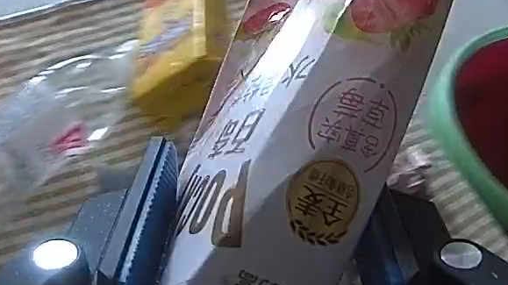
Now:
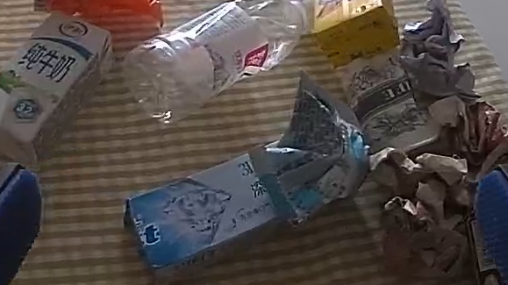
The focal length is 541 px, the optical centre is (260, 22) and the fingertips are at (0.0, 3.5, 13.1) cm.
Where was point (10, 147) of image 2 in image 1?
out of view
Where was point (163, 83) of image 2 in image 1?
out of view
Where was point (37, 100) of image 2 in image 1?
out of view
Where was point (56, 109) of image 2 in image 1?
out of view
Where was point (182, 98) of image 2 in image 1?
[1, 199]
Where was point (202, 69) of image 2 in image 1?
[4, 172]
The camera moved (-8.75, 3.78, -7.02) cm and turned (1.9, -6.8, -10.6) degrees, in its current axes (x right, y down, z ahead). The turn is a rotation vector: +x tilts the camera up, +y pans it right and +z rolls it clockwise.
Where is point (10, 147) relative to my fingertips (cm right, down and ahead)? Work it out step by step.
In image 1: out of view, so can't triangulate
Depth ≈ 32.3 cm
Right of the camera ≈ -16.5 cm
Down from the camera ≈ 8.3 cm
Offset = (right, down, depth) − fingertips = (-16.5, 8.3, 32.3) − (0.0, 3.5, 13.1) = (-16.5, 4.8, 19.2) cm
Is that point where the fingertips would close? no
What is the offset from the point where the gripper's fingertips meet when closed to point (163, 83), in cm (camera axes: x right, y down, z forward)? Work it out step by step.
In image 1: out of view, so can't triangulate
Depth ≈ 35.2 cm
Right of the camera ≈ -6.4 cm
Down from the camera ≈ 4.1 cm
Offset = (right, down, depth) − fingertips = (-6.4, 4.1, 35.2) − (0.0, 3.5, 13.1) = (-6.4, 0.6, 22.1) cm
Is that point where the fingertips would close? no
